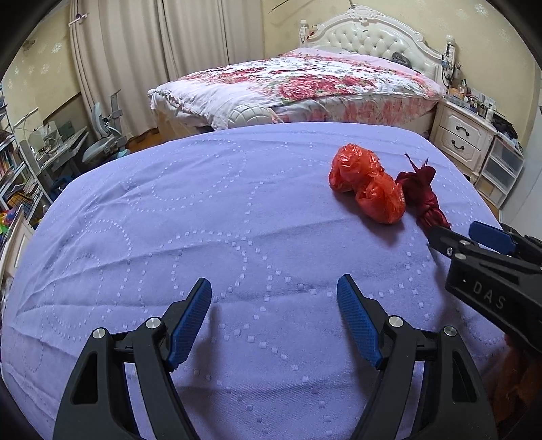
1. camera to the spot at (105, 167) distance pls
approximately 288 mm
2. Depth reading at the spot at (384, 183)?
approximately 135 mm
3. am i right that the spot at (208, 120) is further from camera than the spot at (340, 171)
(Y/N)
Y
